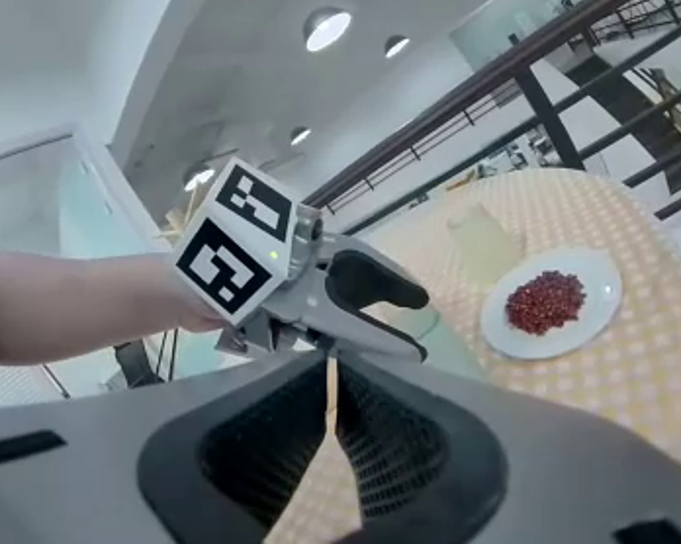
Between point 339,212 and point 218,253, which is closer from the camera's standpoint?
point 218,253

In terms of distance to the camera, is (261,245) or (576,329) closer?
(261,245)

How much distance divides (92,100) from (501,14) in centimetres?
694.7

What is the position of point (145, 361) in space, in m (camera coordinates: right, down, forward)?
(-1.940, 0.973, 2.710)

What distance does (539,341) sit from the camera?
25.9 centimetres

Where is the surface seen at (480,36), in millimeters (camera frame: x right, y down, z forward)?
(2970, -4698, 4513)

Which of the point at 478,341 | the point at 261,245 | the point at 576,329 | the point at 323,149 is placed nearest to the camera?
the point at 261,245

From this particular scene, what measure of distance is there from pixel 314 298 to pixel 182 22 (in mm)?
1725

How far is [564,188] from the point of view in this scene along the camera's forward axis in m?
0.410

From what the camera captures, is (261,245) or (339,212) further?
(339,212)

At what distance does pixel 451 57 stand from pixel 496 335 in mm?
6696

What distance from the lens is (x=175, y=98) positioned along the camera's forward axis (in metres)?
3.513

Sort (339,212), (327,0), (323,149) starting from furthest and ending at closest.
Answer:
1. (339,212)
2. (323,149)
3. (327,0)

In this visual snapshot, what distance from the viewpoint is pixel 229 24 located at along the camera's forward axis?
9.232 feet

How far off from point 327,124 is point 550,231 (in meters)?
7.285

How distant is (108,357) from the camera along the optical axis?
355.0 cm

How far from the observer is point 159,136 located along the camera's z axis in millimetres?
4011

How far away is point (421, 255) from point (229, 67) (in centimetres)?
473.0

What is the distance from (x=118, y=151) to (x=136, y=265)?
2318mm

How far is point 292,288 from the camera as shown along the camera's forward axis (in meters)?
0.207

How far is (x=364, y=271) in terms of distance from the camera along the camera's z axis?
0.887 feet

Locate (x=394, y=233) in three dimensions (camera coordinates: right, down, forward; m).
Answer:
(0.156, -0.108, 0.845)

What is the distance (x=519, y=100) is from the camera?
15.880ft
